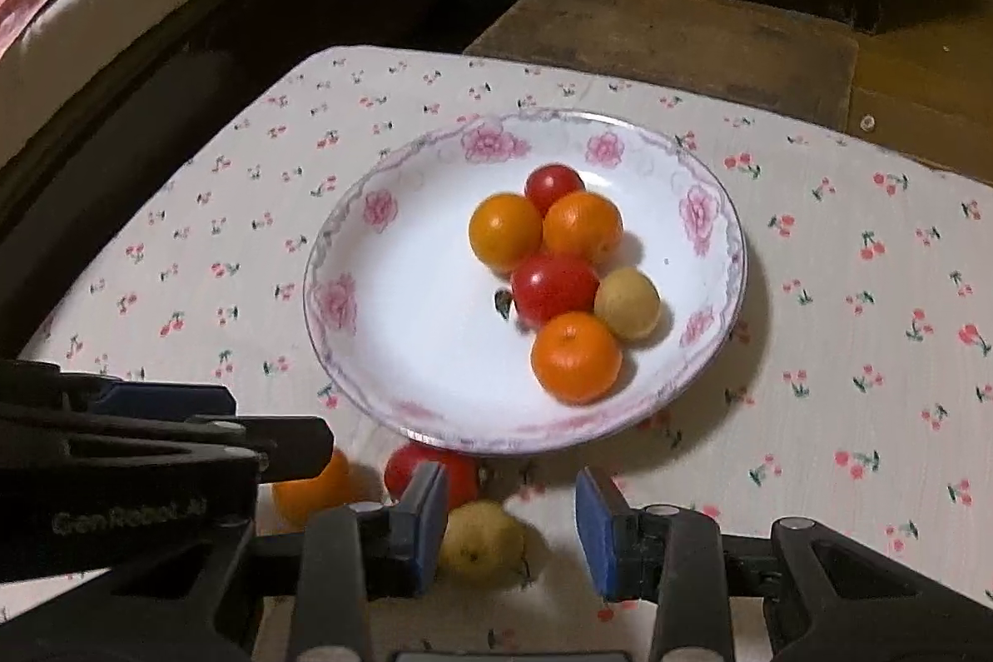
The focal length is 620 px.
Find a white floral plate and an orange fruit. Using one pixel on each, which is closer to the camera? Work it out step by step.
White floral plate: pixel (404, 322), depth ≈ 27.2 cm
Orange fruit: pixel (575, 352), depth ≈ 22.3 cm
Comparison: 22.3 < 27.2
Closer: orange fruit
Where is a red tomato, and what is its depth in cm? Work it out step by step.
Pixel: (552, 285)
Edge pixels: (512, 297), (596, 273)
Size in pixels = √((596 − 512)² + (297 − 273)²) = 87 px
Actual size ≈ 3.4 cm
Distance from the camera = focal length × actual size ÷ size in pixels = 620 × 3.4 ÷ 87 = 24.2 cm
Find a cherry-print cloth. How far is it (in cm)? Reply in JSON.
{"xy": [926, 379], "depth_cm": 22.1}
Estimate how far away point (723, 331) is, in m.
0.212
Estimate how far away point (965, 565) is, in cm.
17.6
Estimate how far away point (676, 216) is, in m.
0.272
